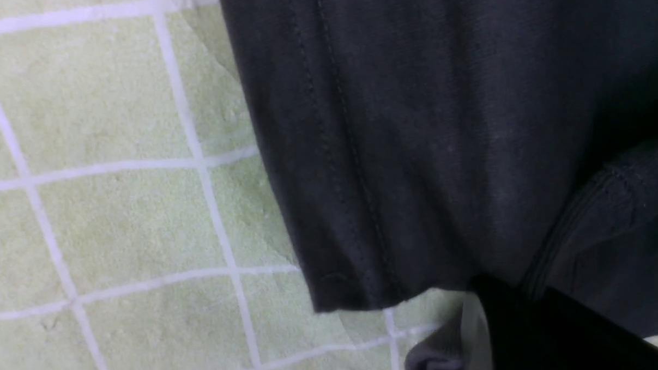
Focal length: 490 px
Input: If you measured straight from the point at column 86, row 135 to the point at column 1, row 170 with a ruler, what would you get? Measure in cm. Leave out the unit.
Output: 2.6
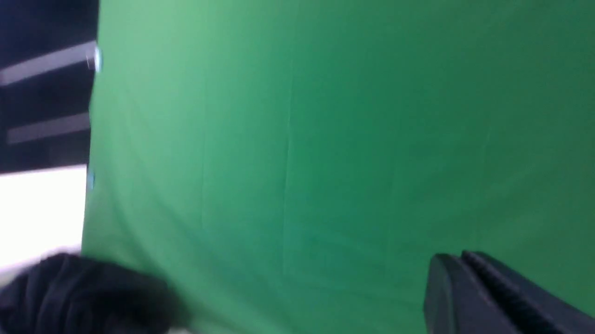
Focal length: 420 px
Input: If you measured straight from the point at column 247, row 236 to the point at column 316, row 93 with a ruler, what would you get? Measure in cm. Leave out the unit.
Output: 27.1
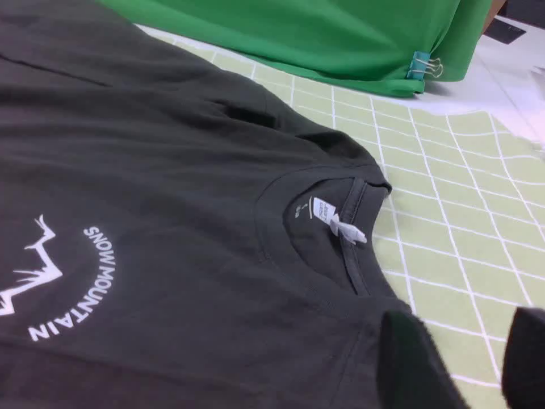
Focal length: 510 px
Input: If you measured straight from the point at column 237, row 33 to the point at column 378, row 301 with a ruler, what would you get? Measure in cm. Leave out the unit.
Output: 44.5
